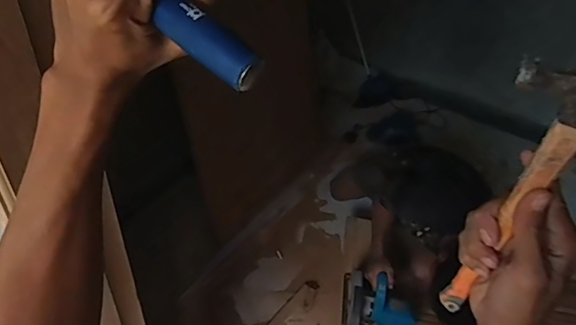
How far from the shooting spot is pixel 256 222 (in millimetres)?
1872

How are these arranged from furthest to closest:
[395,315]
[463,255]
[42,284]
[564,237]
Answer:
1. [395,315]
2. [463,255]
3. [564,237]
4. [42,284]

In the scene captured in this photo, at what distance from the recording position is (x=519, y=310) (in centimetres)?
37.2

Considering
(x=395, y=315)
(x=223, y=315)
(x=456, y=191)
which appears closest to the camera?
(x=456, y=191)

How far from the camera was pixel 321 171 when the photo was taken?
213.1 centimetres

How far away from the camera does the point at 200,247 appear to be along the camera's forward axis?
67.18 inches

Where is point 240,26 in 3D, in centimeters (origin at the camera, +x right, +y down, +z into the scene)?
(-21.2, -59.8, 200.5)

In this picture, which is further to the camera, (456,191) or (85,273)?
(456,191)

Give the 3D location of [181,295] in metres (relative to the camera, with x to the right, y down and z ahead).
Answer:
(-0.367, 0.450, 1.596)

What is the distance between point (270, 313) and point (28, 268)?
145.5 cm

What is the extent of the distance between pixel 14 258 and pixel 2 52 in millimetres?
164

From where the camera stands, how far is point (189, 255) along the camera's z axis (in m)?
1.674

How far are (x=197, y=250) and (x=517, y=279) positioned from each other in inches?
56.66

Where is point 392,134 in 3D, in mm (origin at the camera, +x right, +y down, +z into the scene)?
(497, -135, 2267)

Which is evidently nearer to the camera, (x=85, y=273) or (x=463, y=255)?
(x=85, y=273)

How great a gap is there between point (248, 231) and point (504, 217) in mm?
1507

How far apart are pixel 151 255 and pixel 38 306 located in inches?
53.81

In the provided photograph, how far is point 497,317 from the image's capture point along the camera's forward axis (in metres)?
0.389

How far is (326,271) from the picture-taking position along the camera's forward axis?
178.0 cm

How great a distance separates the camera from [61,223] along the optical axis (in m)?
0.289

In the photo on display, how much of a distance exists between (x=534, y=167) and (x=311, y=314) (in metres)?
1.410

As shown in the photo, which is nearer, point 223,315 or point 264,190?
point 223,315

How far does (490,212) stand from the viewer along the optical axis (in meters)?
0.396
